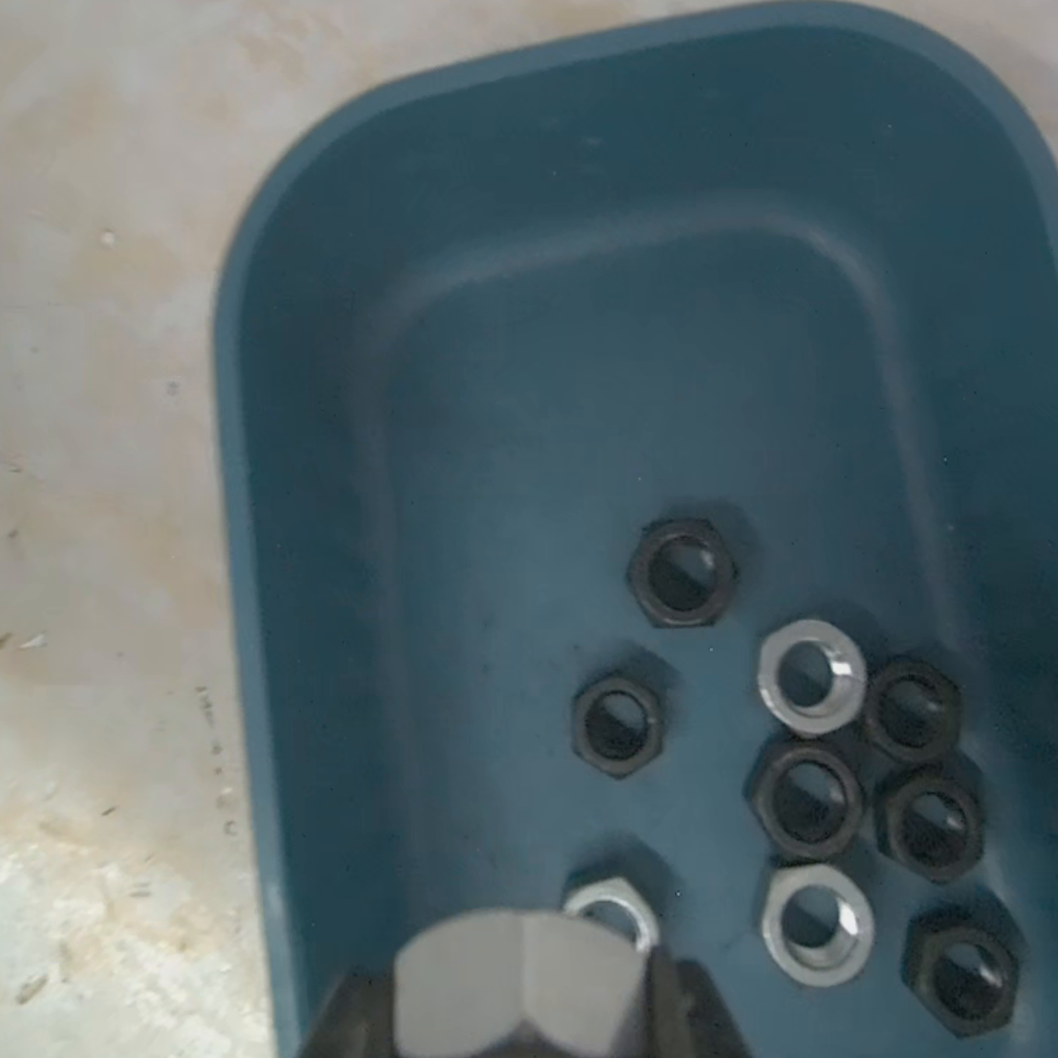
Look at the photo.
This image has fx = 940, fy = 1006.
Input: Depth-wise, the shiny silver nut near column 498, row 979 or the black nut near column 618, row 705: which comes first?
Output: The shiny silver nut.
